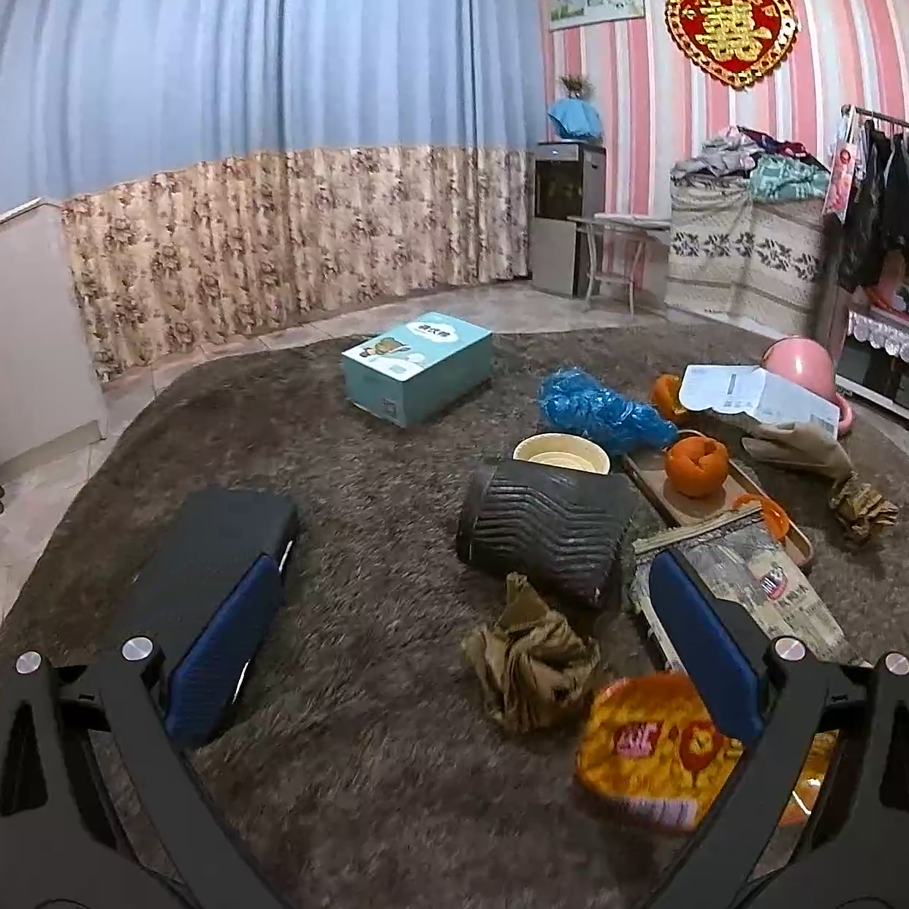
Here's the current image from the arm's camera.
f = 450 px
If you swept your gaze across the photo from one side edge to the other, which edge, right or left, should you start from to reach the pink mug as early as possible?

Right.

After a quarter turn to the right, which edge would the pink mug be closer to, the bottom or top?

Bottom.

